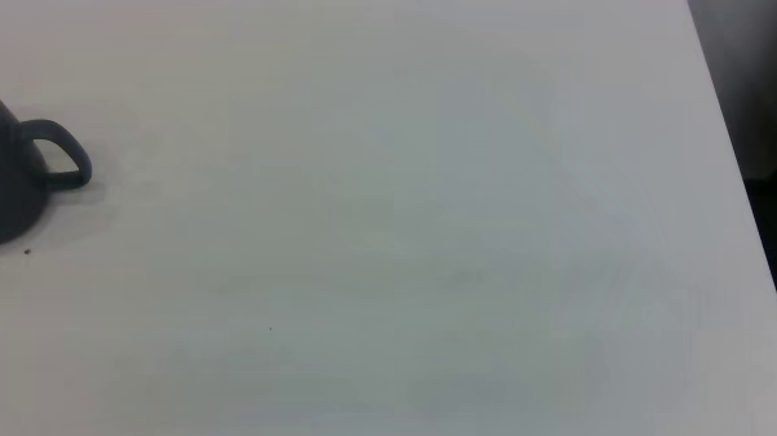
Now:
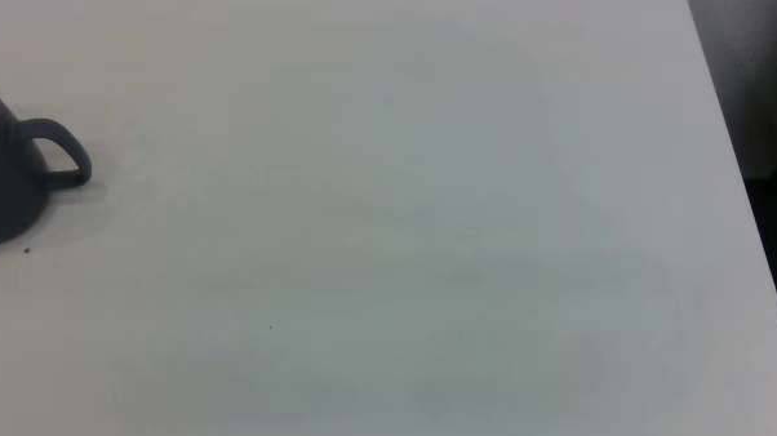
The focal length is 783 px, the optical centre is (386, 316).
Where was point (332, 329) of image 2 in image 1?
[332, 330]
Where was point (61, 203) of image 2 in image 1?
[61, 204]
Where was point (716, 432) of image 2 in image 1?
[717, 434]
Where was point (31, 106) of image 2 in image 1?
[33, 107]
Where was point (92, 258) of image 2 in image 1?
[92, 259]
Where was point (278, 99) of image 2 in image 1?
[278, 100]
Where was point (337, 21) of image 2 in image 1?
[337, 21]
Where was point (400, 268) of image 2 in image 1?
[401, 270]
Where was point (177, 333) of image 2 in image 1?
[177, 334]
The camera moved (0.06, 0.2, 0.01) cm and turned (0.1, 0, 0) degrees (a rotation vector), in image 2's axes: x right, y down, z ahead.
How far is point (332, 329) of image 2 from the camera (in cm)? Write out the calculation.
Same point in image 1: (332, 330)
Lens distortion: small
Corrected for the turn = (332, 330) rotated by (-0.1, 0, 0) degrees = (332, 331)
Parallax in y = 331 - 329 = 2 px, too small to triangulate
Estimated depth ≈ 53.0 cm
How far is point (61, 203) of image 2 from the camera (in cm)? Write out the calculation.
Same point in image 1: (61, 204)
Lens distortion: small
Corrected for the turn = (61, 204) rotated by (-0.1, 0, 0) degrees = (61, 205)
Parallax in y = 205 - 203 = 2 px, too small to triangulate
Estimated depth ≈ 58.3 cm
